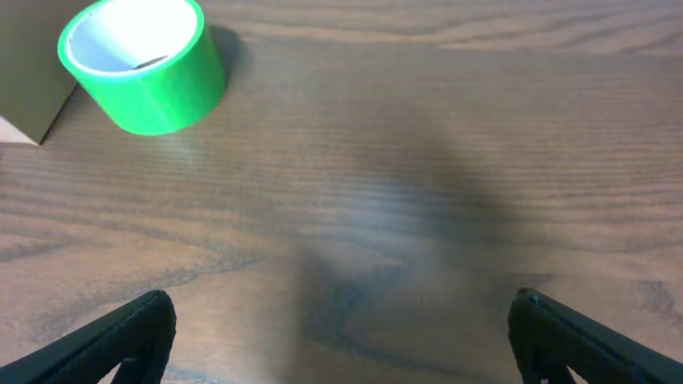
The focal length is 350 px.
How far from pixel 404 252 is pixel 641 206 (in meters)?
0.15

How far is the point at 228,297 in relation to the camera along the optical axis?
182 mm

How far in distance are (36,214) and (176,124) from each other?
0.10 metres

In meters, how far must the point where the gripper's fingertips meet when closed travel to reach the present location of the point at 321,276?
0.09

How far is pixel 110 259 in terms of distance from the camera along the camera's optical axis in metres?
0.19

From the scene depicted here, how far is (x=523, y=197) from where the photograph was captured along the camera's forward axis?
0.684 ft

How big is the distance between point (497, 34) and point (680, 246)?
0.19m

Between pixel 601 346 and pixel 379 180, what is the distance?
0.509ft

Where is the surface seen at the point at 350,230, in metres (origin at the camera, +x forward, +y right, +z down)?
(0.199, 0.007, 0.023)

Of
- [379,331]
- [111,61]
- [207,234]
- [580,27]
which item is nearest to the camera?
[379,331]

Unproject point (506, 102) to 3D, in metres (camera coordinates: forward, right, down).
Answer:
(0.245, 0.119, -0.062)

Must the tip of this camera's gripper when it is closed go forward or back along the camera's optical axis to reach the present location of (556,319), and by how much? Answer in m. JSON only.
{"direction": "back", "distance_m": 0.017}

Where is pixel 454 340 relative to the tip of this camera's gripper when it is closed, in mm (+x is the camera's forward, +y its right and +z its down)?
(75, 57, 40)

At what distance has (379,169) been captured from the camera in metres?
0.22

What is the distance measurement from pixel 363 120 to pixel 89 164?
183mm

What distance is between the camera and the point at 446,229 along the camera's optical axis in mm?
199

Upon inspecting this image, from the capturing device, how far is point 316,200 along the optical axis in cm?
20.9

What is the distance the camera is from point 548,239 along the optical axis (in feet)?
0.64

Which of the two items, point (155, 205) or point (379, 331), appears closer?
point (379, 331)

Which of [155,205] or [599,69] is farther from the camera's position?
[599,69]

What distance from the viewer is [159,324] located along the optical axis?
8.9 centimetres

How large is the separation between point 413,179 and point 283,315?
0.11 meters

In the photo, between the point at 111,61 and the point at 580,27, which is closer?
the point at 111,61

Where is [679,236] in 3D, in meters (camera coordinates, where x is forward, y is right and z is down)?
(0.195, 0.193, 0.026)

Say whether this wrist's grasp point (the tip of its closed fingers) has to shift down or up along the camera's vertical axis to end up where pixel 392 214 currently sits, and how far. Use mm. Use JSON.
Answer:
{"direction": "up", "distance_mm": 20}

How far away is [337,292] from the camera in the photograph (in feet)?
0.60

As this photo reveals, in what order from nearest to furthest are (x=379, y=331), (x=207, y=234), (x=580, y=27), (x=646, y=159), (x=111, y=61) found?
(x=379, y=331) → (x=207, y=234) → (x=646, y=159) → (x=111, y=61) → (x=580, y=27)
